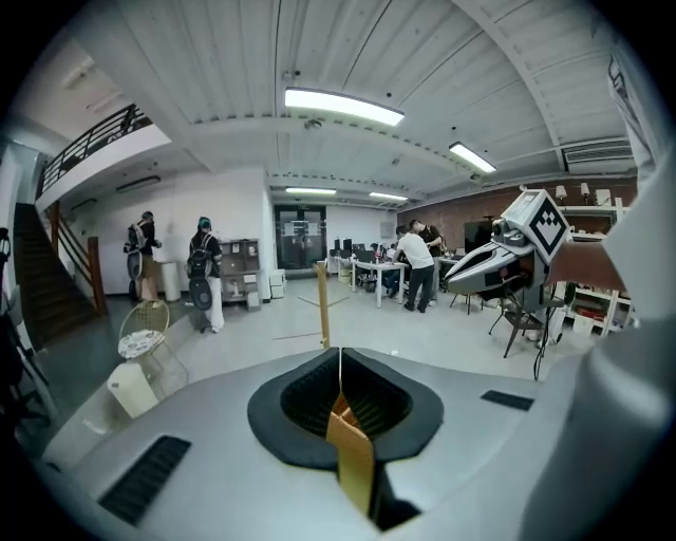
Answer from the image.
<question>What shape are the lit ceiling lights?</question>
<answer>They are long and rectangular.</answer>
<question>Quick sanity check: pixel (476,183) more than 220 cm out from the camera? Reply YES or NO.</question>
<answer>YES</answer>
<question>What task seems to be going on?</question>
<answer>A gripper seems to be holding a thin, yellowish-brown piece between its black fingers.</answer>
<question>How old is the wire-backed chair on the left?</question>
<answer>Can't tell from the photo.</answer>
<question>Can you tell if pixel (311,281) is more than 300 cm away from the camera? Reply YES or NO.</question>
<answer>YES</answer>
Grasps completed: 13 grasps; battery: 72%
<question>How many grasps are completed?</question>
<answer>13 grasps</answer>
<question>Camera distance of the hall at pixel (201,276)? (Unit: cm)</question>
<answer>approx. 176 cm</answer>
